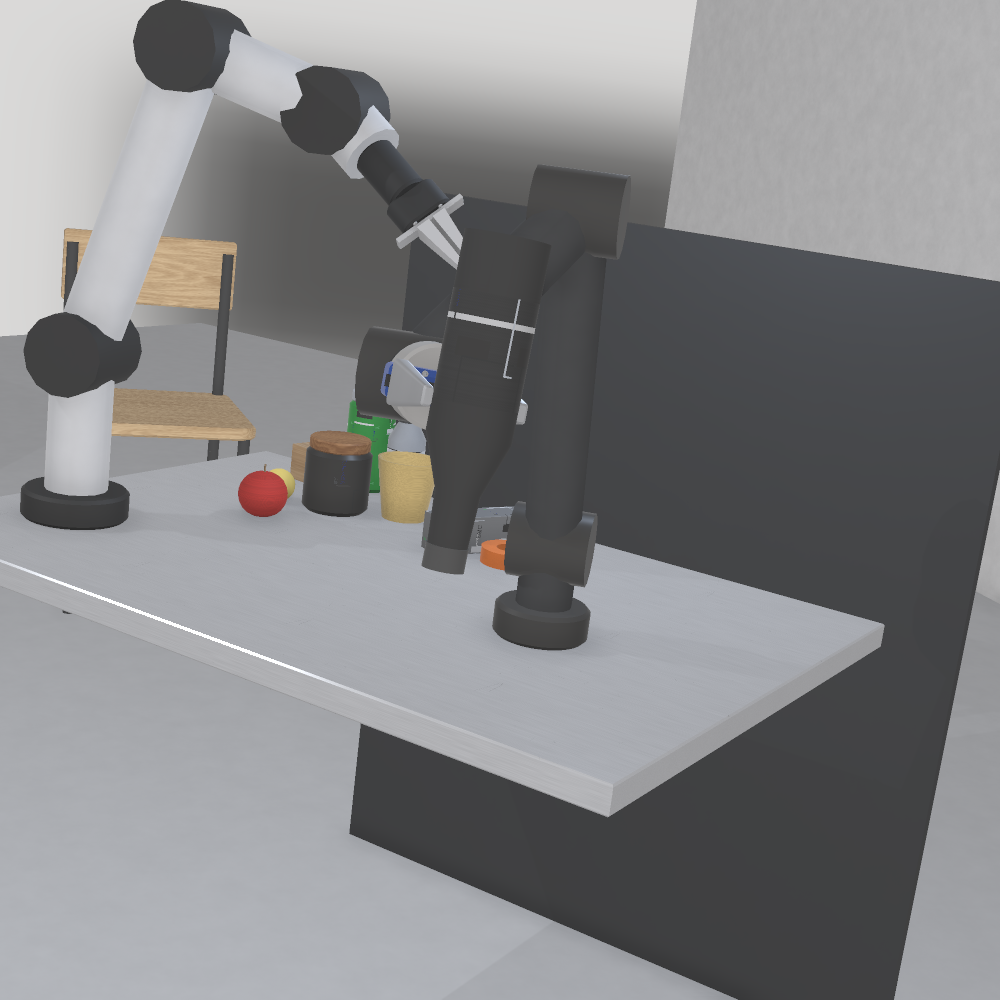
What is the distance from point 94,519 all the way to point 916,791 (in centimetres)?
117.3

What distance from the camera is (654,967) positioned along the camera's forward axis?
2.468 m

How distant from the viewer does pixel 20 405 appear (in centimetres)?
579.9

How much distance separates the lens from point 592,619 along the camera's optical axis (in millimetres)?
1739

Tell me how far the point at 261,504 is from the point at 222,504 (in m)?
0.087

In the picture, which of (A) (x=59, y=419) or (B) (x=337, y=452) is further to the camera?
(B) (x=337, y=452)

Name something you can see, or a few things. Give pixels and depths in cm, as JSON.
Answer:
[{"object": "jar", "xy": [337, 474], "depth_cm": 200.7}]

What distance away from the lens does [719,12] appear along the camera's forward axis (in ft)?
21.398

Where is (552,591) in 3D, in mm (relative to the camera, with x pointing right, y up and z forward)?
(54, -94, 1625)

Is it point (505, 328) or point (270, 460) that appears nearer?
point (505, 328)

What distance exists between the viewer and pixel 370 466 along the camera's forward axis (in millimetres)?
2038

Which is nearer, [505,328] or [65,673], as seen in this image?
[505,328]

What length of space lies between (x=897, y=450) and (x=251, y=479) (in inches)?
34.13

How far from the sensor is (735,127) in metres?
6.369

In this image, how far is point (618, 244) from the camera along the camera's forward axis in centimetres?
143.0

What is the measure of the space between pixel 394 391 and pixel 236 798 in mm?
1849

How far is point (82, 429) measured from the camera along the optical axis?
1.828 metres

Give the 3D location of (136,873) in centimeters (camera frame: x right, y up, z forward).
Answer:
(-58.6, -60.2, 256.0)
